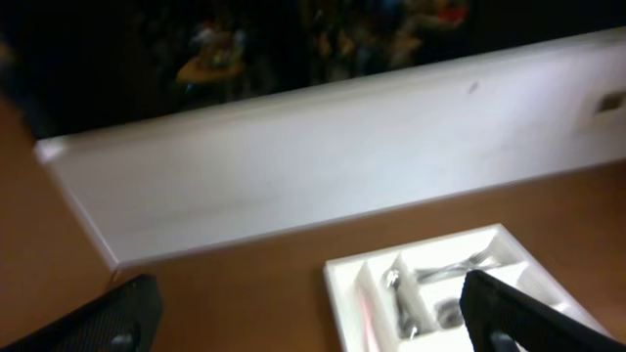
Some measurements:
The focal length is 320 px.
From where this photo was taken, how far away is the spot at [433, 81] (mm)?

roughly 768 mm

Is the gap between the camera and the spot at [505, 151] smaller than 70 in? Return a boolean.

true

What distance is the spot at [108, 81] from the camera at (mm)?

roughly 686 mm

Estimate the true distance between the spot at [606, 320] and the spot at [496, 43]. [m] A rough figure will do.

roughly 0.63 m

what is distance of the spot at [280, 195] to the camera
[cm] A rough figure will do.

roughly 87 cm

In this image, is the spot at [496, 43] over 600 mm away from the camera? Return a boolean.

true

